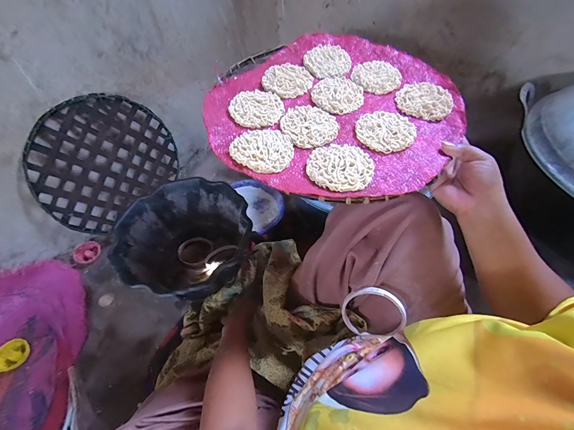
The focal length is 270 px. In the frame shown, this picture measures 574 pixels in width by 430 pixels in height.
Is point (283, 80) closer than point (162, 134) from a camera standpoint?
Yes

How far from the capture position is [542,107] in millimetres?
557

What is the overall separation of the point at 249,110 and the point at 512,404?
1.266 ft

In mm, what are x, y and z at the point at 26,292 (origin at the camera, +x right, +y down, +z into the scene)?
(-649, 193, 679)

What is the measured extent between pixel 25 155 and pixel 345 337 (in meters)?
0.720

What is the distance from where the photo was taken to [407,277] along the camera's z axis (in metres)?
0.384

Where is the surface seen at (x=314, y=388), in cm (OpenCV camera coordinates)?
(3.6, 22.9, 36.0)

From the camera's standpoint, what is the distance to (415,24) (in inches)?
31.47

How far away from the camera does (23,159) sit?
0.563m

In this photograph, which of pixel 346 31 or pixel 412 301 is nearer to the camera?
pixel 412 301

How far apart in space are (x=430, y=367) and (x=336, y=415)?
0.314 ft

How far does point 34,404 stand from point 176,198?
0.502 m

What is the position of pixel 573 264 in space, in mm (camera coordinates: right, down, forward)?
(626, 109, 596)

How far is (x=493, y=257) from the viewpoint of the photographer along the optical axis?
342 millimetres

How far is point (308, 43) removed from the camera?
1.540 ft

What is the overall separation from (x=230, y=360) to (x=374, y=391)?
0.715ft

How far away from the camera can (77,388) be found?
527 millimetres

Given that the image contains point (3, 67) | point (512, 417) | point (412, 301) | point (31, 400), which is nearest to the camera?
point (512, 417)

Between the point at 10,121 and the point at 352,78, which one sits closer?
the point at 352,78

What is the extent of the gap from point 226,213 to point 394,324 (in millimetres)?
458

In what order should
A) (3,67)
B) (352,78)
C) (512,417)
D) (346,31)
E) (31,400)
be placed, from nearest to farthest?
(512,417), (352,78), (3,67), (31,400), (346,31)

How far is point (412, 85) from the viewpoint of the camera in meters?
0.406

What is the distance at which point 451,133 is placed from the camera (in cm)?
36.0
